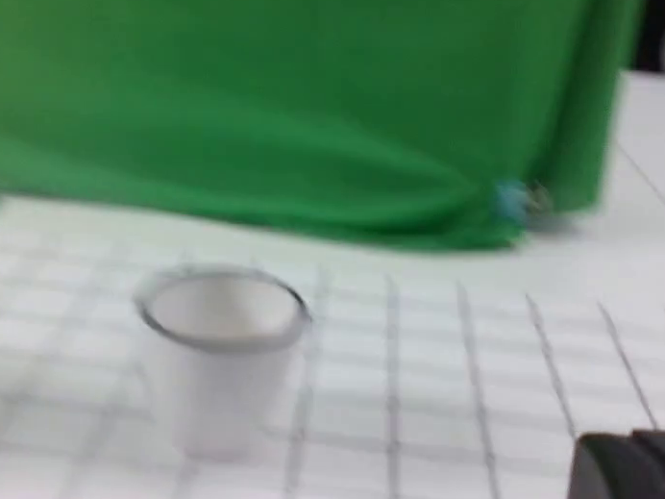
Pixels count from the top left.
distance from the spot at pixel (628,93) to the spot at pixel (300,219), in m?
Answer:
Around 0.688 meters.
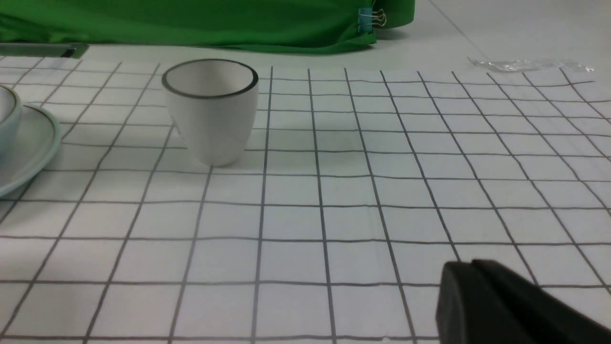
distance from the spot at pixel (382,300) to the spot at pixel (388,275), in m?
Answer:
Around 0.023 meters.
